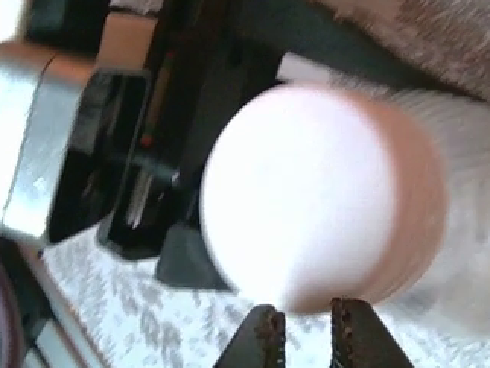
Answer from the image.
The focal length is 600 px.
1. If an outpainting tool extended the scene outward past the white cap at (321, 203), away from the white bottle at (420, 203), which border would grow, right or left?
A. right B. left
B
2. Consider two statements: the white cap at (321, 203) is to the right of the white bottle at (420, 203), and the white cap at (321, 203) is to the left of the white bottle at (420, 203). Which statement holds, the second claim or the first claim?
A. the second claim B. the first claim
A
